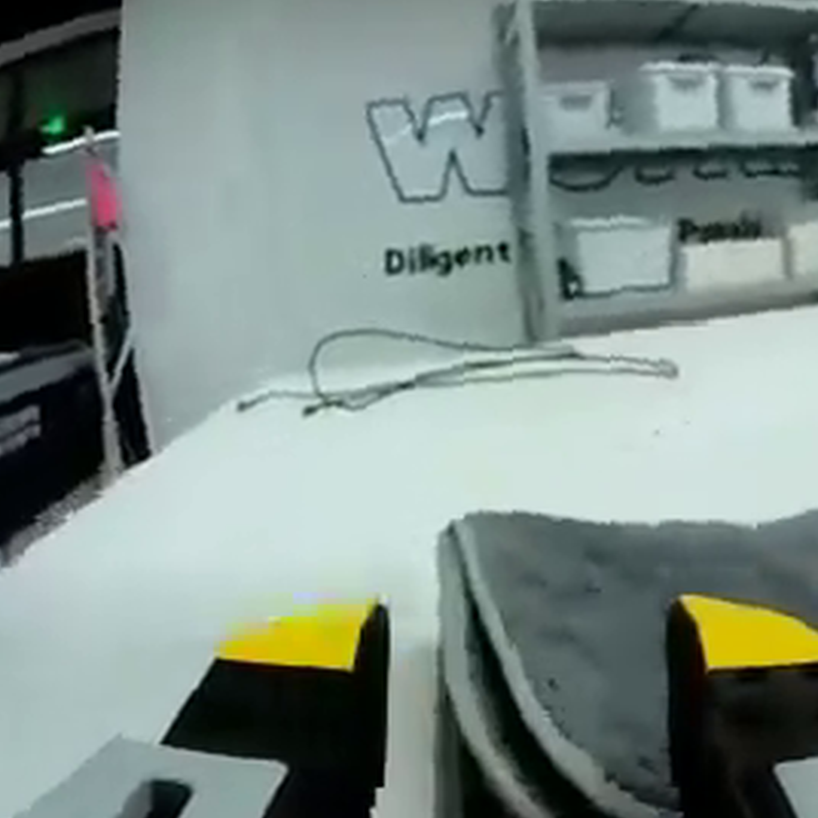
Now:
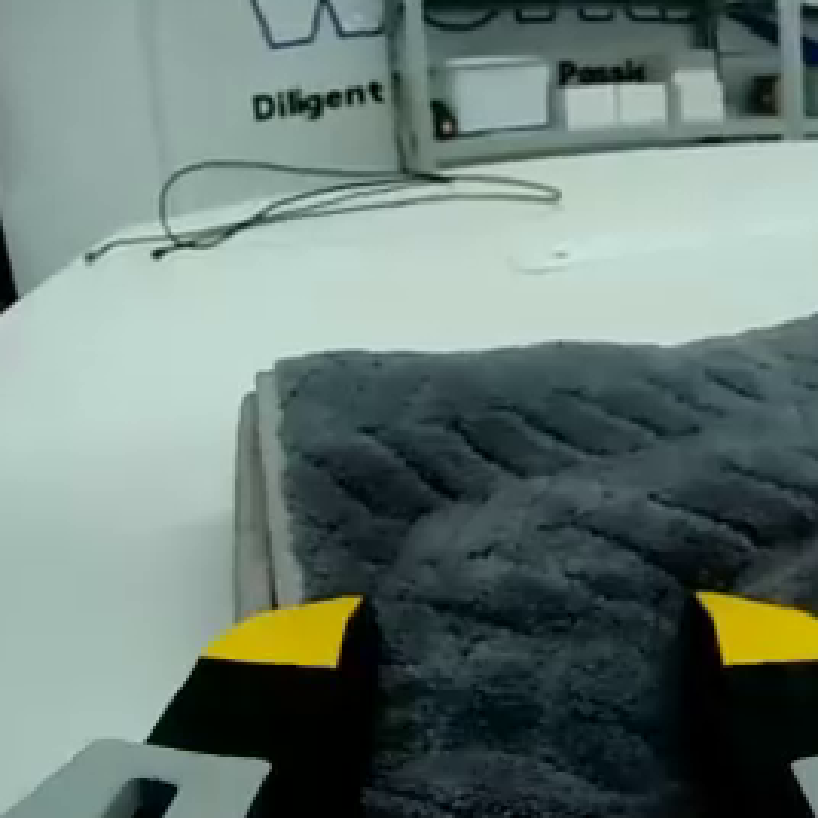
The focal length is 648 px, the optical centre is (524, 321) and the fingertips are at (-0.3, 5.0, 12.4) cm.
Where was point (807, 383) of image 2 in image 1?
out of view
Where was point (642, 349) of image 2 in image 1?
[742, 525]
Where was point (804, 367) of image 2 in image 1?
out of view
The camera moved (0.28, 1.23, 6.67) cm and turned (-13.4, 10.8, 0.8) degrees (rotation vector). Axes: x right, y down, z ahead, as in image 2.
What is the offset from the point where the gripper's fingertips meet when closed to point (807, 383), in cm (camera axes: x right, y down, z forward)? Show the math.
Same point in image 1: out of view, so can't triangulate
Depth: about 17.8 cm
Right of the camera: about 8.3 cm
Down from the camera: about 1.8 cm
From the fingertips = (right, down, depth) - fingertips = (8.3, 1.8, 17.8) - (-0.3, 5.0, 12.4) = (8.6, -3.2, 5.4) cm
Between the fingers? no
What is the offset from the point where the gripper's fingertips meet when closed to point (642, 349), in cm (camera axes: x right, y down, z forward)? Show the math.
Same point in image 1: (742, 525)
Lens distortion: too large to triangulate
Depth: about 19.4 cm
Right of the camera = (x - centre x) * depth / focal length = (642 - 524) * 19.4 / 648 = 3.5 cm
Down from the camera = (y - centre y) * depth / focal length = (349 - 321) * 19.4 / 648 = 0.8 cm
From the fingertips = (right, down, depth) - fingertips = (3.5, 0.8, 19.4) - (-0.3, 5.0, 12.4) = (3.8, -4.2, 7.0) cm
Between the fingers? no
